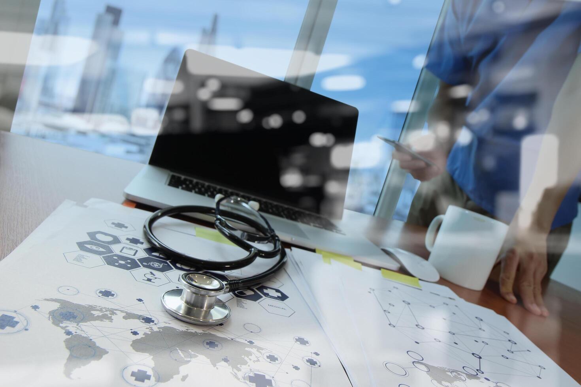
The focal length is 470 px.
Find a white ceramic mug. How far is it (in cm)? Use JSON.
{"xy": [464, 246], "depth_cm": 53.7}
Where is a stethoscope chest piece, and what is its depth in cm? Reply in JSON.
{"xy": [197, 300], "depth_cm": 30.0}
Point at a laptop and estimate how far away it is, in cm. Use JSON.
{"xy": [257, 154], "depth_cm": 63.9}
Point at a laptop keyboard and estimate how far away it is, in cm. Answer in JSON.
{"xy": [263, 203], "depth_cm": 59.9}
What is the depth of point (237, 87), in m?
0.646
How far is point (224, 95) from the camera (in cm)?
63.9
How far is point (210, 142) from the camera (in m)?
0.610
